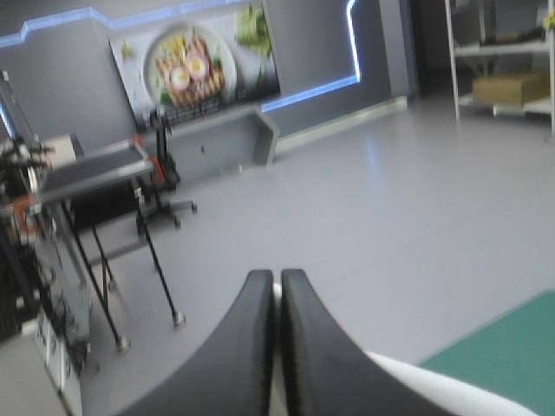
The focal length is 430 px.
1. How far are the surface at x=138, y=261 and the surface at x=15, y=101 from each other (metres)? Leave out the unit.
2.12
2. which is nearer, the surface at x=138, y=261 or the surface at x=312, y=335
surface at x=312, y=335
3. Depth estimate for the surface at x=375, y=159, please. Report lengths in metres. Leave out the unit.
4.64
